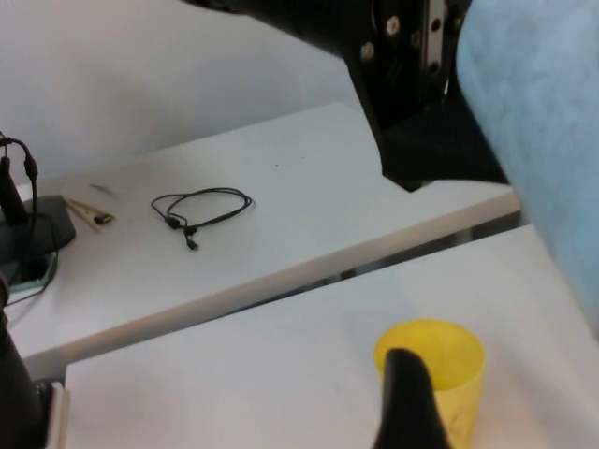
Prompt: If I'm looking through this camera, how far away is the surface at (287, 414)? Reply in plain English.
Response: Close to 50.9 centimeters.

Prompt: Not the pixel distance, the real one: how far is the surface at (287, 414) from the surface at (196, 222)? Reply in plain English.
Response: Approximately 49.8 centimeters.

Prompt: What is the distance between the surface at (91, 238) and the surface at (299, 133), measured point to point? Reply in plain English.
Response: Approximately 52.9 centimeters.

